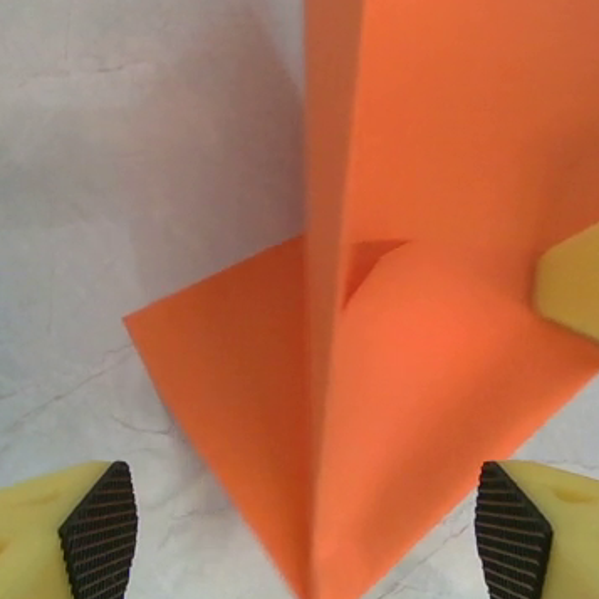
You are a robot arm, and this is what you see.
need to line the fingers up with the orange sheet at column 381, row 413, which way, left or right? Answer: Right.
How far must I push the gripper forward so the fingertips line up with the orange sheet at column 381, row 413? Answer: Around 0.05 metres.
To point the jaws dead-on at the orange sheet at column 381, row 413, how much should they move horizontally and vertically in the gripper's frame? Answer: Right 0.02 metres, then down 0.03 metres.
